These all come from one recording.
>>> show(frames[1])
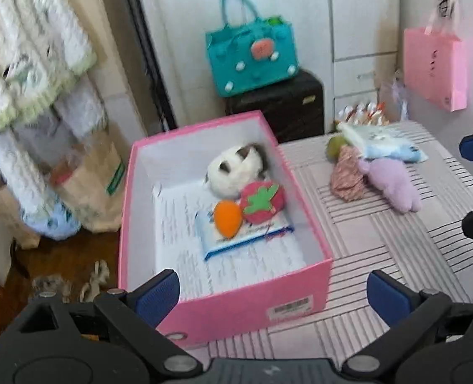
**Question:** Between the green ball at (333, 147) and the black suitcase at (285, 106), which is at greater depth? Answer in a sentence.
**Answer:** Of the two, the green ball at (333, 147) and the black suitcase at (285, 106), the farther is the black suitcase.

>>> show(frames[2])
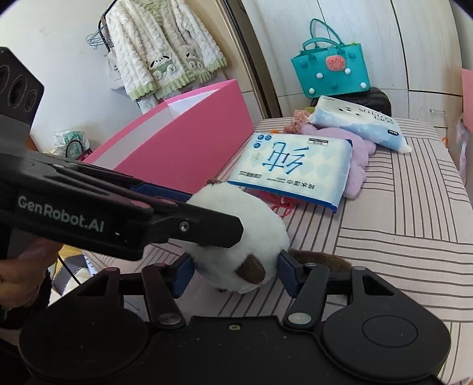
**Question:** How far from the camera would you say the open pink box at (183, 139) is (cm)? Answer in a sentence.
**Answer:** From the lens, the open pink box at (183, 139) is about 26.2 cm away.

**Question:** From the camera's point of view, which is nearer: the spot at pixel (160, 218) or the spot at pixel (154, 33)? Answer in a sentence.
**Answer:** Weighing the spot at pixel (160, 218) against the spot at pixel (154, 33) for camera distance, the nearer is the spot at pixel (160, 218).

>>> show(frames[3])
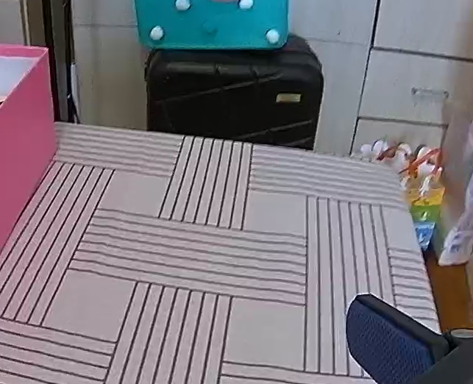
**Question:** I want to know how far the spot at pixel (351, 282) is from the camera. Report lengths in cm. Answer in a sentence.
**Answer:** The z-distance from the camera to the spot at pixel (351, 282) is 42.5 cm.

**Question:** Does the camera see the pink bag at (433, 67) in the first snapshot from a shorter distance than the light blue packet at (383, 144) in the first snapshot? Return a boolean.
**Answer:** False

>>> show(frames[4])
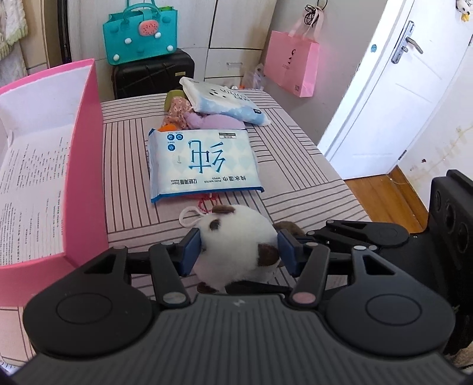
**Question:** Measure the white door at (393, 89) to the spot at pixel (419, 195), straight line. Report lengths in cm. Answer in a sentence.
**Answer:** The distance from the white door at (393, 89) to the spot at pixel (419, 195) is 96.4 cm.

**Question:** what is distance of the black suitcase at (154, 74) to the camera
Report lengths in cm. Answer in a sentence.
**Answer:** The black suitcase at (154, 74) lies at roughly 76.5 cm from the camera.

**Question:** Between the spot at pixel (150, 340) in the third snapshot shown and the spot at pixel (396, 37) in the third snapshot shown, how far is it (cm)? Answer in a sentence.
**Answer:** The distance of the spot at pixel (396, 37) in the third snapshot shown from the spot at pixel (150, 340) in the third snapshot shown is about 105.8 cm.

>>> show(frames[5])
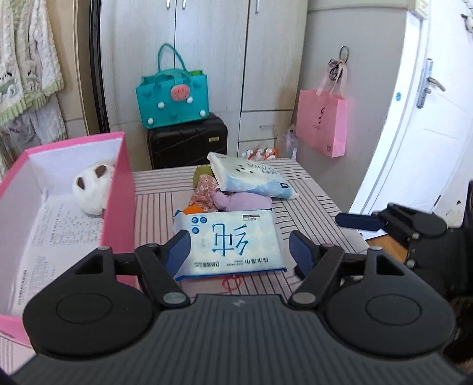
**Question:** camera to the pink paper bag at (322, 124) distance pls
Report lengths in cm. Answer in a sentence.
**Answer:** Seen from the camera, the pink paper bag at (322, 124) lies at a depth of 91.6 cm.

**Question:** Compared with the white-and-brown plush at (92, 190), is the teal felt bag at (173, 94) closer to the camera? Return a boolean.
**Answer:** False

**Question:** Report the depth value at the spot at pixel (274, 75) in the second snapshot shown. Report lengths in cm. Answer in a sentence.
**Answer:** Relative to the camera, the spot at pixel (274, 75) in the second snapshot shown sits at a depth of 96.4 cm.

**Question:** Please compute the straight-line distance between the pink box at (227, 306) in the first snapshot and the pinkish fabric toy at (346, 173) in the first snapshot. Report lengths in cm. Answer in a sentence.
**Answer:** The vector from the pink box at (227, 306) in the first snapshot to the pinkish fabric toy at (346, 173) in the first snapshot has a length of 27.7 cm.

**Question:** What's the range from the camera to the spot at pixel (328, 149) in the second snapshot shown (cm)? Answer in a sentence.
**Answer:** The spot at pixel (328, 149) in the second snapshot shown sits 19.7 cm from the camera.

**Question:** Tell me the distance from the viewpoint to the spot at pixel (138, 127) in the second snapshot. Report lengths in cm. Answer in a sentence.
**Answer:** Relative to the camera, the spot at pixel (138, 127) in the second snapshot sits at a depth of 41.0 cm.

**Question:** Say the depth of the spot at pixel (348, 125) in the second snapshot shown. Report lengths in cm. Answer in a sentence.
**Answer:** Looking through the camera, the spot at pixel (348, 125) in the second snapshot shown is about 23.7 cm away.

